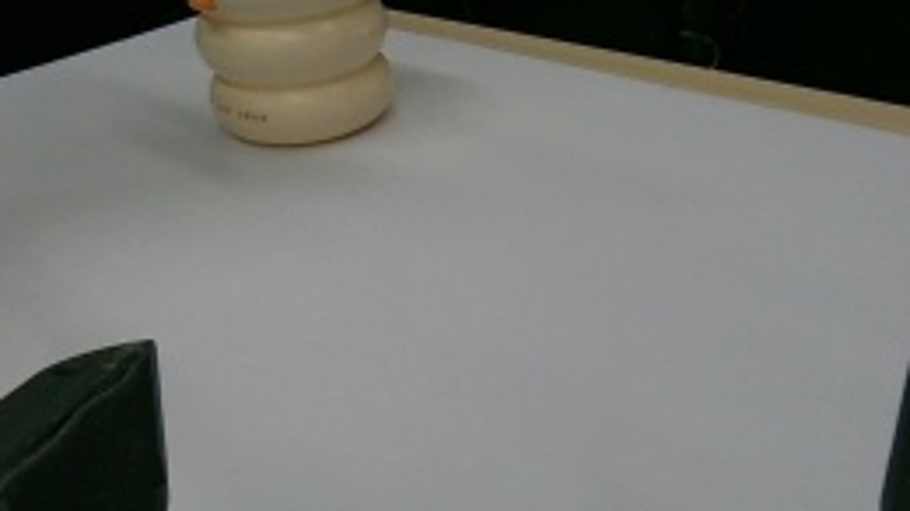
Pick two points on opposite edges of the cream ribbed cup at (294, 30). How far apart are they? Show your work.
True size: about 9.7 cm
Opposite edges: (197, 42), (385, 20)
Size in the image = sqrt((385 - 197)^2 + (42 - 20)^2) = 189 px
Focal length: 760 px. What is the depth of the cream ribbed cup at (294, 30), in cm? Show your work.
Distance from the camera = focal length * true size / size in the image = 760 * 9.7 / 189 = 39.0 cm
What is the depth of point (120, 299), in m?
0.305
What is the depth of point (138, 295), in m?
0.306
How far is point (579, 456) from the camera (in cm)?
22.2
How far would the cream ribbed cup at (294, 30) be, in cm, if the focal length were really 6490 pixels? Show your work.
Distance from the camera = focal length * true size / size in the image = 6490 * 9.7 / 189 = 333.1 cm
